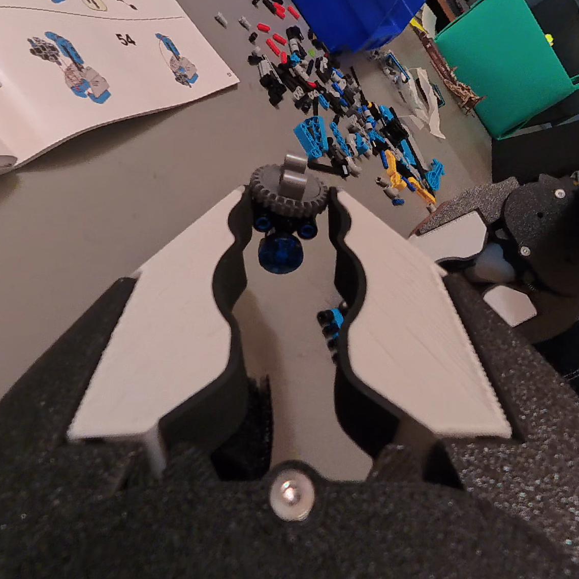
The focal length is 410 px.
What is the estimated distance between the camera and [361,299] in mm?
90

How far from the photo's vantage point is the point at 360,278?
0.313 feet

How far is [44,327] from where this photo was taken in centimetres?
14.3

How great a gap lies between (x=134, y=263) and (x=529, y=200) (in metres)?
0.227

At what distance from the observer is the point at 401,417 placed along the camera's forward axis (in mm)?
69

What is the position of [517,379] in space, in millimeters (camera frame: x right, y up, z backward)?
(40, -15, -73)

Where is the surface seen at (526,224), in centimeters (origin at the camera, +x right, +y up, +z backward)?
(14.3, 4.1, -24.0)

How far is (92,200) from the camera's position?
0.170m

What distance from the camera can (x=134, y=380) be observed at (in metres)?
0.074

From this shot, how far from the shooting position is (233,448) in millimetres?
181

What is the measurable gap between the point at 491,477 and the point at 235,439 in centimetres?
13.6

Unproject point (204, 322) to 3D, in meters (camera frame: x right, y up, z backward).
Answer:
(-0.017, -0.006, -0.084)

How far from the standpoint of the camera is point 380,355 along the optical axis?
0.253 feet

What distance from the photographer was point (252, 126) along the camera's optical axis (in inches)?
10.89

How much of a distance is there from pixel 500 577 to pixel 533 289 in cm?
23.5
